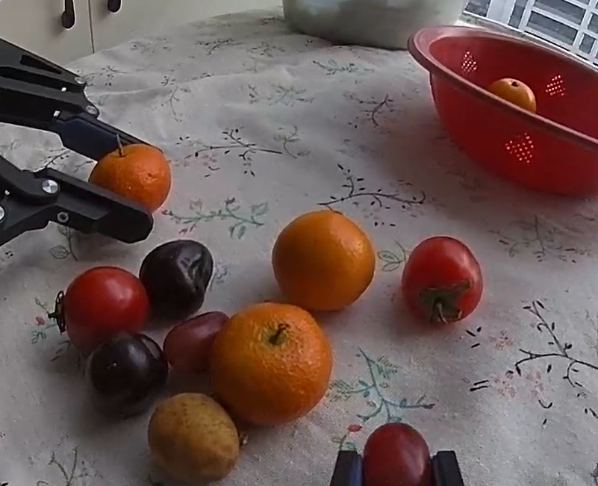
(1) What is the distance between the camera and the small red grape seen at x=397, y=469? In cm, please. No need to be exact. Digits only.
Solution: 10
(2) How far away does point x=307, y=460 sit from the point where this was shot? In cm, please. No need to be exact. Digits only.
Solution: 13
(3) What's nearer the camera in this picture, point x=472, y=42 or point x=197, y=40?
Solution: point x=472, y=42
(4) Point x=359, y=136 and point x=1, y=384: which is further from the camera?
Solution: point x=359, y=136
(5) Point x=194, y=288: more than 9.3 cm from the lens or not?
Solution: yes
(6) How much distance lies between the small red grape seen at x=397, y=469 and point x=1, y=384, point to point? In cm, please. No need to be exact. Digits only.
Solution: 15
